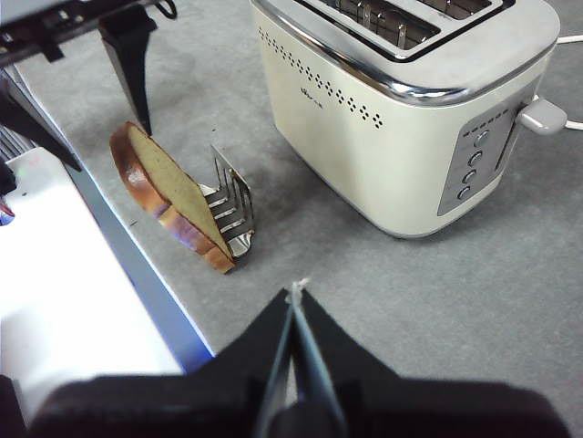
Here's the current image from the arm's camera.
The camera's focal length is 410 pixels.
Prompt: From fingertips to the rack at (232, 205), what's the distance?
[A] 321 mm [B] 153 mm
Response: A

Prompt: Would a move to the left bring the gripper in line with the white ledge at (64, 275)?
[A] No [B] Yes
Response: B

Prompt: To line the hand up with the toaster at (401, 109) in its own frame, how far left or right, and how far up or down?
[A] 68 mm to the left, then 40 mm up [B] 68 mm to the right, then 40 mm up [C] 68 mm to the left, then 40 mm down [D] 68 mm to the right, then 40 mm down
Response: B

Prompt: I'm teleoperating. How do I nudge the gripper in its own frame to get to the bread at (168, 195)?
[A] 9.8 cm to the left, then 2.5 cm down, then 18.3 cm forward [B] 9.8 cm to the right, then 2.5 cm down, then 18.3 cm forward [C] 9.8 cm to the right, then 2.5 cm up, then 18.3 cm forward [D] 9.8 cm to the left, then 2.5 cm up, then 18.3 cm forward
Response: A

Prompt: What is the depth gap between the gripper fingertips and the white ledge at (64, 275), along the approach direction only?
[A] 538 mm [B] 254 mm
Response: B

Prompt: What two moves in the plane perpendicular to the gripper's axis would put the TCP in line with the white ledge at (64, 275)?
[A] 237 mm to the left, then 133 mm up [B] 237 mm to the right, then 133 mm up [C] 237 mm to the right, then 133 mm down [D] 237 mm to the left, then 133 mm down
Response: D

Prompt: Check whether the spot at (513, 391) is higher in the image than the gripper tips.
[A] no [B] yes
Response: A

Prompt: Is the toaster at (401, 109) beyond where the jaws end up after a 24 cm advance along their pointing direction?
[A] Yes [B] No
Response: B

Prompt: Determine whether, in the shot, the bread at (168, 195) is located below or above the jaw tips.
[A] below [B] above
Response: B

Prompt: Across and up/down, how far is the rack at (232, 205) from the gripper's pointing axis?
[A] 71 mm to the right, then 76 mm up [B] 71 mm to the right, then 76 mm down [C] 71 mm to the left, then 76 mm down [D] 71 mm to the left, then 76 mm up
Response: C

